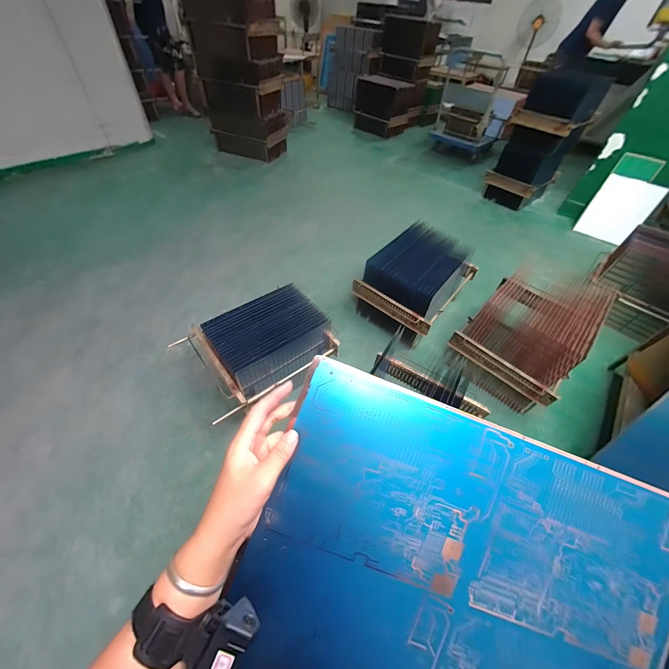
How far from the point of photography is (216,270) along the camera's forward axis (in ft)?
5.19

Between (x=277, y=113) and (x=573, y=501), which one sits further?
(x=277, y=113)

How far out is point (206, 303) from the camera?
4.644 ft

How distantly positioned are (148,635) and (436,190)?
8.803 feet

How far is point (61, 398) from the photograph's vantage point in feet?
3.39

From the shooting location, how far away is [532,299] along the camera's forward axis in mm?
961

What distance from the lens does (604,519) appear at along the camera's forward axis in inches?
13.42

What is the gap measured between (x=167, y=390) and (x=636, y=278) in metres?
2.02

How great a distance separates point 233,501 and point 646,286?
184.8 cm

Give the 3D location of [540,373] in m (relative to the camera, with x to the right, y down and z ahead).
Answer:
(0.699, 0.132, 0.974)

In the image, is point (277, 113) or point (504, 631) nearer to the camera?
point (504, 631)

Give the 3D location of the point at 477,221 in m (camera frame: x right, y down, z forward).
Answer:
(0.985, -0.781, 1.981)

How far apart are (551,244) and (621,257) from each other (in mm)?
645

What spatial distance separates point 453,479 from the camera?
1.094 feet

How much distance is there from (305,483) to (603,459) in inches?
42.18

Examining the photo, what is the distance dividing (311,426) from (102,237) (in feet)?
6.49

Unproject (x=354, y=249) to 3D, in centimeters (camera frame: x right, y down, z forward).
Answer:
(12.1, -52.2, 175.4)

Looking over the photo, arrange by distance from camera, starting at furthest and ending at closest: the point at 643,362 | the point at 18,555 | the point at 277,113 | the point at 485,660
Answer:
1. the point at 277,113
2. the point at 643,362
3. the point at 18,555
4. the point at 485,660

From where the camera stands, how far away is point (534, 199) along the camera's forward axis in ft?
7.41

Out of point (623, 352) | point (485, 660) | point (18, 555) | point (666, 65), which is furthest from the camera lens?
point (666, 65)

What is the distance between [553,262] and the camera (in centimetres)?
169.2

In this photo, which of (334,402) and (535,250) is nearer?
(334,402)

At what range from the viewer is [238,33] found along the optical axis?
1.91 metres
